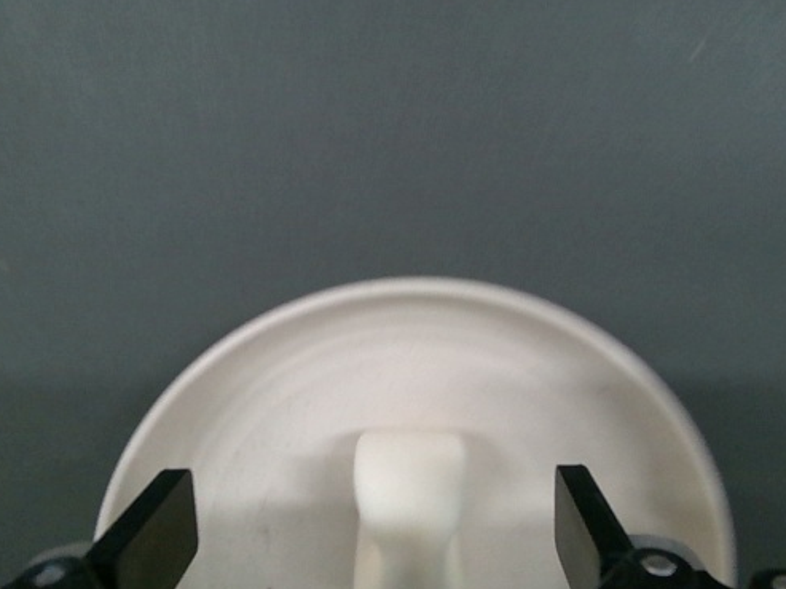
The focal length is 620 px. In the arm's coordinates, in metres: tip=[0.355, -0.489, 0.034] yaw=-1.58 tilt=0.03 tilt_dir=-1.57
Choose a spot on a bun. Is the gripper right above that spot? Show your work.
Bun: pixel (410, 545)
Going straight down, the gripper lands at: (381, 452)
Error right in the image ≈ 0.009 m
Error up in the image ≈ -0.028 m
Image right, in the arm's axes = (cos(yaw), sin(yaw)) = (cos(-1.58), sin(-1.58)) = (-0.009, -1.000)
Image up, in the arm's axes = (-sin(yaw), cos(yaw)) = (1.000, -0.009)
Move = error right · image right + error up · image up = 0.009 · (-0.009, -1.000) + (-0.028) · (1.000, -0.009) = (-0.028, -0.009) m
New position = tip + move = (0.355, -0.489) + (-0.028, -0.009) = (0.327, -0.498) m
Length of the move = √((-0.028)² + (-0.009)²) = 0.029 m
Lined up (within 0.02 m)? 0.029 ≥ 0.02, so no
